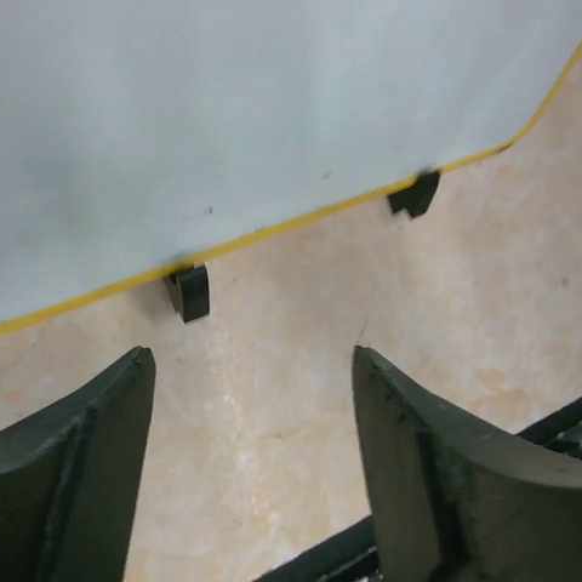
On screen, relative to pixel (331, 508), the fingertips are higher.
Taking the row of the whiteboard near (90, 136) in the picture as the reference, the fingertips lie below it.
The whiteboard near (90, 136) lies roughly 8.4 cm from the fingertips.
